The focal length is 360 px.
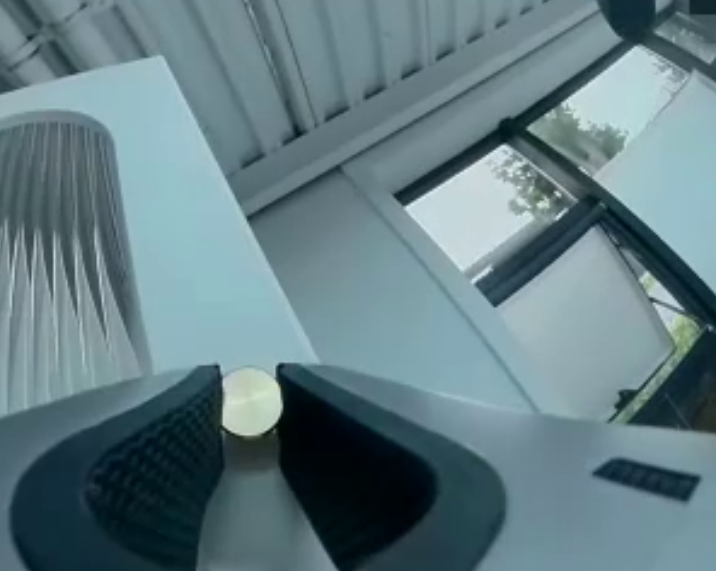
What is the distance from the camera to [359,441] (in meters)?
0.089

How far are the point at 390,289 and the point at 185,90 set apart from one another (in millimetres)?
1118

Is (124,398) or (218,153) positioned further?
(218,153)

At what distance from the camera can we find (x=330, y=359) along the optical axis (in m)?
1.329

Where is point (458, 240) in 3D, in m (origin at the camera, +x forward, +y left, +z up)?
(1.899, -0.504, 0.211)

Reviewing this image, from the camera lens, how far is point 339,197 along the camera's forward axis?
1652 millimetres

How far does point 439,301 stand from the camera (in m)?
1.398

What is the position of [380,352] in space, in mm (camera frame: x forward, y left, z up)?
(1332, -81, -229)

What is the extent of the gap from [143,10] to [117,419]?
1365 millimetres

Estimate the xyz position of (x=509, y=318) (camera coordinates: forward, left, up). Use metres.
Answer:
(1.719, -0.672, -0.157)

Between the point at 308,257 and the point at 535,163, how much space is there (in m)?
1.413

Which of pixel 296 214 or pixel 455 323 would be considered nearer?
pixel 455 323

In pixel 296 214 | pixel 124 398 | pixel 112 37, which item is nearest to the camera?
pixel 124 398

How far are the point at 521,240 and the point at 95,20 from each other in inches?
77.19

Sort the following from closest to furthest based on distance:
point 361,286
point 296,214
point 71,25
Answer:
point 71,25, point 361,286, point 296,214

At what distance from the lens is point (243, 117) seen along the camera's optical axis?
1.436 metres

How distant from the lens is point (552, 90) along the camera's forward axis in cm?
213.5

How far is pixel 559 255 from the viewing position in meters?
1.800

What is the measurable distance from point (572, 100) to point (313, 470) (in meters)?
2.755

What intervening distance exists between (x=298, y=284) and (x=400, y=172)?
811mm

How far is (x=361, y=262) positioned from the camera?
1.497 meters

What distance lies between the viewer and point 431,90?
171.2 centimetres
